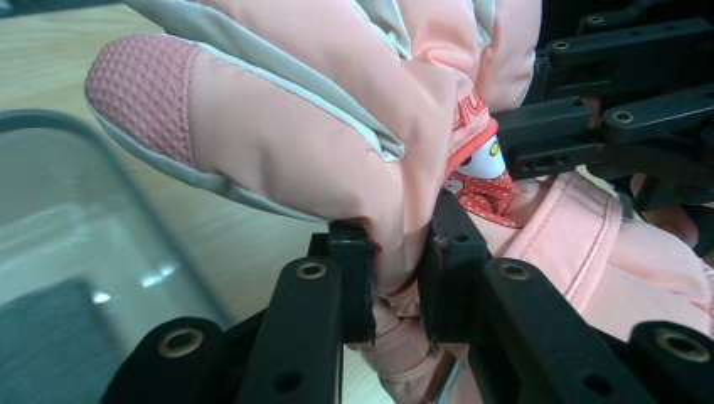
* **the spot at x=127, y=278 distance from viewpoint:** 24.9 centimetres
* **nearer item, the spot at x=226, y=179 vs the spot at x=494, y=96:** the spot at x=226, y=179
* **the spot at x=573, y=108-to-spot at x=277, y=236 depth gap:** 21.2 centimetres
